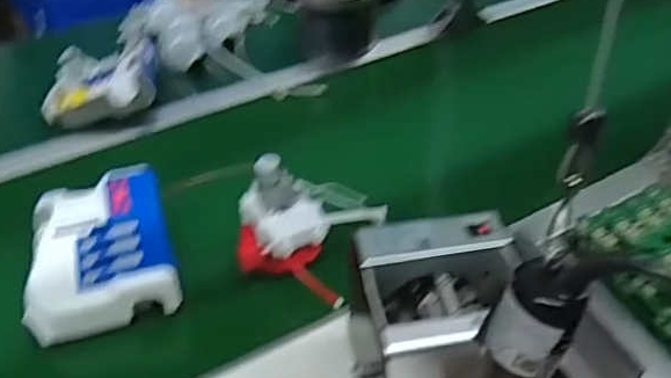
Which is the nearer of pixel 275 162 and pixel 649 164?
pixel 275 162

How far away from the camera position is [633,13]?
52.34 inches

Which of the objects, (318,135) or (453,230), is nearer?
(453,230)

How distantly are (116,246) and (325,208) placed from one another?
0.700ft

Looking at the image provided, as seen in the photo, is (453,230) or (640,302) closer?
(453,230)

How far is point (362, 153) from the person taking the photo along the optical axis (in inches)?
44.85

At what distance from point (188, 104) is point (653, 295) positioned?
2.124ft

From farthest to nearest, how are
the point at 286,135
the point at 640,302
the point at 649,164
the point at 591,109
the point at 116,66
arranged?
the point at 286,135 → the point at 116,66 → the point at 649,164 → the point at 640,302 → the point at 591,109

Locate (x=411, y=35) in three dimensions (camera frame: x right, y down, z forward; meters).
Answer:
(0.128, -0.257, 1.099)

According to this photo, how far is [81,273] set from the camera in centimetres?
64.1

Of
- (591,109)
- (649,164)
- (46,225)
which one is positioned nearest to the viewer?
(591,109)

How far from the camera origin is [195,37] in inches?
40.58

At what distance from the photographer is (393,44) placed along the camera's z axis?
1.092 m

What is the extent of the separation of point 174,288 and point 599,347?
39.7 centimetres

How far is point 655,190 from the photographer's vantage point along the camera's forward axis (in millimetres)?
695

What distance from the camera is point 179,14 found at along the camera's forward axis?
1.077 metres

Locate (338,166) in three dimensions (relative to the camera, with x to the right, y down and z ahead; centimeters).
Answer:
(0.6, -3.9, 112.3)

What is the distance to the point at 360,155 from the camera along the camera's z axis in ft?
3.726

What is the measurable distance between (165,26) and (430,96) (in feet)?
1.512

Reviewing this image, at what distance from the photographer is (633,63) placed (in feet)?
4.473

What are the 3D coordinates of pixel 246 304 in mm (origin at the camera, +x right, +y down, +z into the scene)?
(-119, 153, 881)

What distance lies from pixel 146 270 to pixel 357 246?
227 mm

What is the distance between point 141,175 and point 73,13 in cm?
157.9
